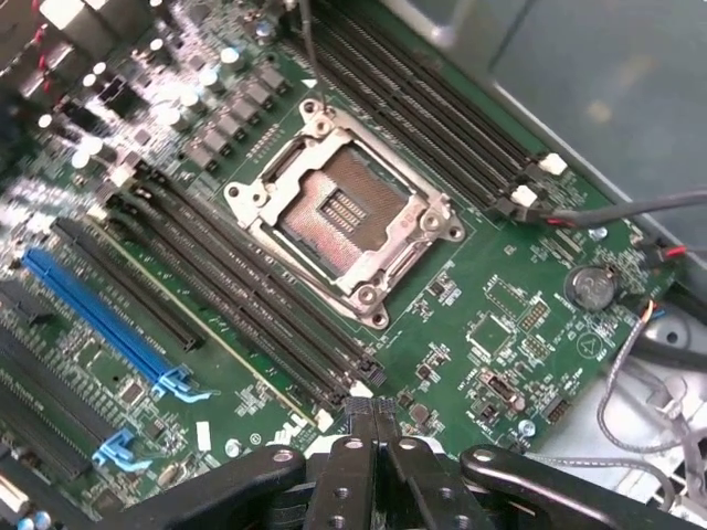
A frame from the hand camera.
The distance between the lens and the empty processor socket near (343,210) is 211 mm.
The distance between the lens and the surface at (359,264) is 206 mm.
The distance between the lens and the surface at (611,138) is 181 mm.
The distance between the lens and the surface at (134,54) is 218 mm.
The distance between the lens and the surface at (516,210) is 193 mm.
The distance between the lens and the surface at (503,41) is 181 mm.
The depth of the surface at (327,155) is 208 mm.
As the crow flies, the empty processor socket near (343,210) to the surface at (276,381) is 87 mm.
